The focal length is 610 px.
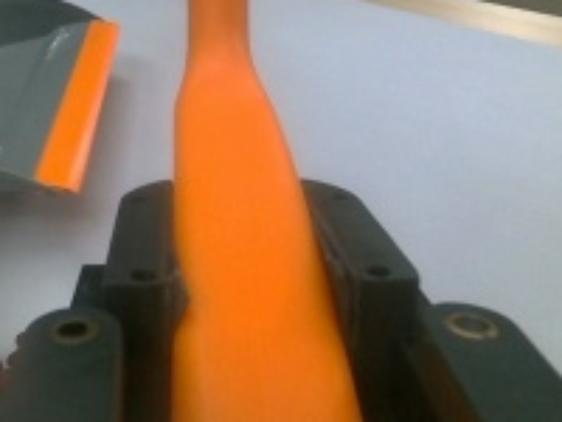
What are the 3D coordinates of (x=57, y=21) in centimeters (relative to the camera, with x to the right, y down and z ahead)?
(-13.6, -11.6, 35.2)

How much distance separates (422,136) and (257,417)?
24.6 cm

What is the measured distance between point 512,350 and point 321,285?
0.99 inches

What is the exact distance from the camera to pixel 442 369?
6.8 cm

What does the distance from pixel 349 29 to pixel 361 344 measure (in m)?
0.35

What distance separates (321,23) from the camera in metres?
0.42

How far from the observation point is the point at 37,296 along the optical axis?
0.698 ft

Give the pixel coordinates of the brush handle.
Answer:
[245, 142]

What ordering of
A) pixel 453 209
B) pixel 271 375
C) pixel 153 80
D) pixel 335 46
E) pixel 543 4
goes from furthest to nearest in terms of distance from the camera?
1. pixel 543 4
2. pixel 335 46
3. pixel 153 80
4. pixel 453 209
5. pixel 271 375

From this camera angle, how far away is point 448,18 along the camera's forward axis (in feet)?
1.53

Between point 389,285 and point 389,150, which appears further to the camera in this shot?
point 389,150

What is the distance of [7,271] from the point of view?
0.22 metres

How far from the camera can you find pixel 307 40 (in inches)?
15.60

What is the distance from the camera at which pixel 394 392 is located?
0.08 meters

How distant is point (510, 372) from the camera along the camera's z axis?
0.217 feet

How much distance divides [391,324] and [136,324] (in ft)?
0.10

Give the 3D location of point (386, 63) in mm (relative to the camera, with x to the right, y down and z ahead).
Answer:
(59, -85, 363)

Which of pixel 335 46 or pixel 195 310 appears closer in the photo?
pixel 195 310
